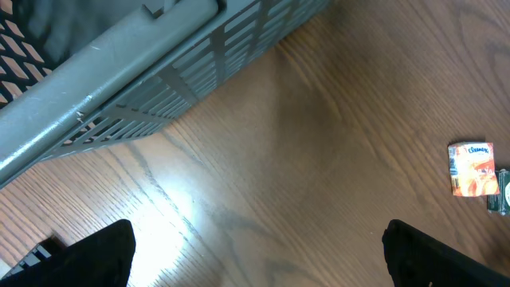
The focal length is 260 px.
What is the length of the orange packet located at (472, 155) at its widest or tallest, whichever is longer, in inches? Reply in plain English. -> At full length, the orange packet located at (472, 155) measures close to 2.9 in.
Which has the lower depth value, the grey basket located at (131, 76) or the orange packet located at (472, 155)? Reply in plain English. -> Looking at the grey basket located at (131, 76) and the orange packet located at (472, 155), the camera sits closer to the grey basket.
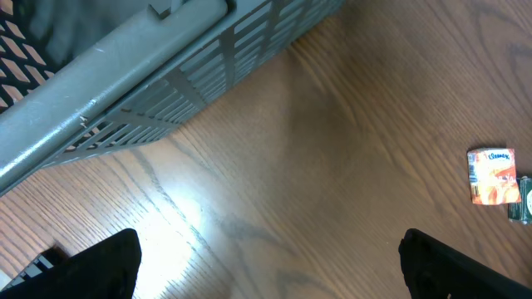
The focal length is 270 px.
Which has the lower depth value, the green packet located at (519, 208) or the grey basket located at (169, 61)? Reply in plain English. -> Looking at the green packet located at (519, 208) and the grey basket located at (169, 61), the camera sits closer to the grey basket.
